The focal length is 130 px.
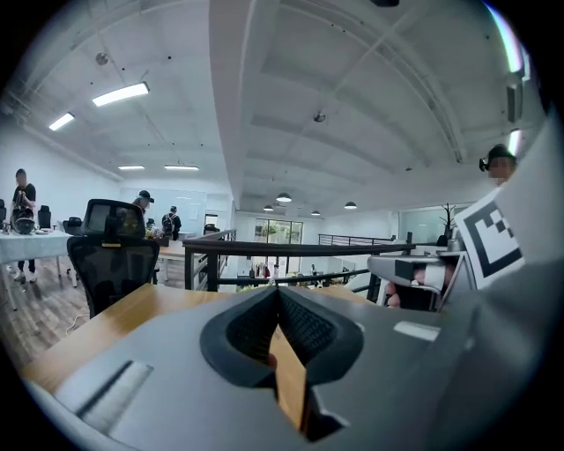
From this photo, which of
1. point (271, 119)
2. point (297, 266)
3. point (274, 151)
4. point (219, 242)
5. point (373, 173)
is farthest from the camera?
point (297, 266)

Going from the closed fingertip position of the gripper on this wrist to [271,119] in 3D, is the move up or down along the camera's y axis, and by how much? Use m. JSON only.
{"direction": "up", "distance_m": 2.679}

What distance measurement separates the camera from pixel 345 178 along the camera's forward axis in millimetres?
5500

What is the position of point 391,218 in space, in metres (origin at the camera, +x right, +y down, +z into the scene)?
(5.276, -0.297, 5.265)

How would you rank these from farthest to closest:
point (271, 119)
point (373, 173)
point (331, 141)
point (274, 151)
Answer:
point (373, 173), point (274, 151), point (331, 141), point (271, 119)

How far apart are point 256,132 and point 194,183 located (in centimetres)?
332.5

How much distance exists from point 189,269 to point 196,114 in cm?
382.0

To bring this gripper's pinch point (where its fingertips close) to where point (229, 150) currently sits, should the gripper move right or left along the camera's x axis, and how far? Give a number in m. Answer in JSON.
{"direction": "left", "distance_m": 0.763}

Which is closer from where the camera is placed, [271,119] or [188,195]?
[271,119]

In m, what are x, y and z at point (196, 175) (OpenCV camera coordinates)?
(-3.423, -1.983, 4.723)

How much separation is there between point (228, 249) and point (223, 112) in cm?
127.6

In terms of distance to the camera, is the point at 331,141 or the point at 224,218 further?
the point at 224,218

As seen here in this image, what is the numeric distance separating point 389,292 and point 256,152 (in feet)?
16.208

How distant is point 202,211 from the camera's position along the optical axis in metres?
4.835

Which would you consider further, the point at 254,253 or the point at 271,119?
the point at 271,119

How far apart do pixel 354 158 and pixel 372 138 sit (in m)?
1.103

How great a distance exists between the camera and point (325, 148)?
149.32 inches

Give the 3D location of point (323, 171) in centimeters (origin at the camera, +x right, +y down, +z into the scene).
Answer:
(178.2, -220.6, 516.9)

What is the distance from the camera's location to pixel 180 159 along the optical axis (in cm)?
439.5

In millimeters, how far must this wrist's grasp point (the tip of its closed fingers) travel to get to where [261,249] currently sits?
733

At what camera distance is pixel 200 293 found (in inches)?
23.58

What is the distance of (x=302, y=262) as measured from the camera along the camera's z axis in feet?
26.479

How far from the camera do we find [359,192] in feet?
21.289

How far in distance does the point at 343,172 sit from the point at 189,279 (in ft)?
19.557

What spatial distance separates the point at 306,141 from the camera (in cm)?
357.8

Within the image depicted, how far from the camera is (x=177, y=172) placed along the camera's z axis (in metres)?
4.442

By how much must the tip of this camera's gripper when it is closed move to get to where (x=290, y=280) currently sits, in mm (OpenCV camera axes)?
(59, 352, 800)
